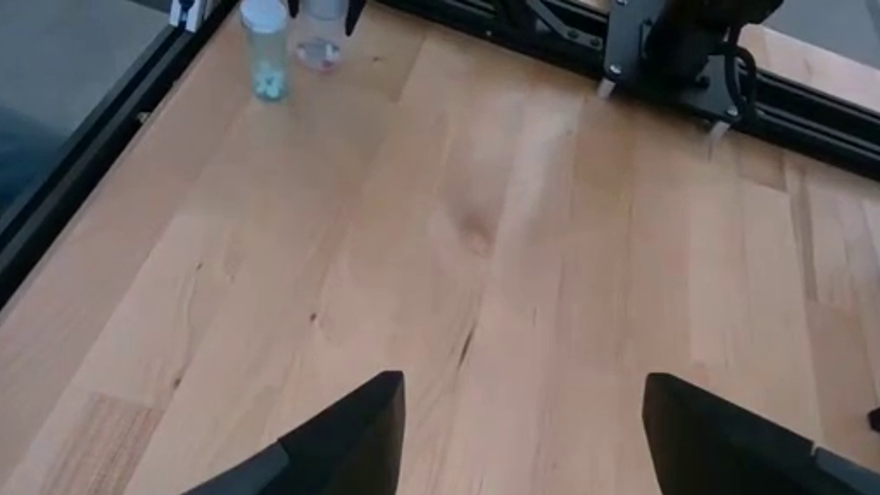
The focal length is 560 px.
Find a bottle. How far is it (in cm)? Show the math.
Position in the image: (323, 37)
Edge pixels: (299, 36), (344, 36)
Apparent size = 344 - 299 = 45 px
Actual size ≈ 3.3 cm
Distance = focal length · actual size / apparent size = 560 · 3.3 / 45 = 41.1 cm
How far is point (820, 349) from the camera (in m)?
0.40
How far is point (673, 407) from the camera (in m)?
0.09
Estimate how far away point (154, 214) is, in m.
0.33
